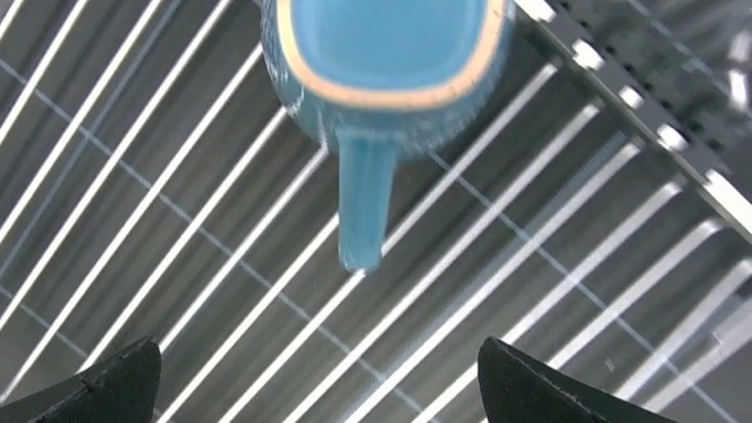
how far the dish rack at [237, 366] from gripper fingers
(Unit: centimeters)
approximately 16.1 cm
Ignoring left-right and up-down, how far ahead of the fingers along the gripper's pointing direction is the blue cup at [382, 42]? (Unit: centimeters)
approximately 3.4 cm
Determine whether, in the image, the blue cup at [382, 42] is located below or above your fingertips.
above
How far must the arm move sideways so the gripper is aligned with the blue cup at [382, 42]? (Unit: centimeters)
right by 1.5 cm
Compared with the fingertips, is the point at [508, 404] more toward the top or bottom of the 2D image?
bottom
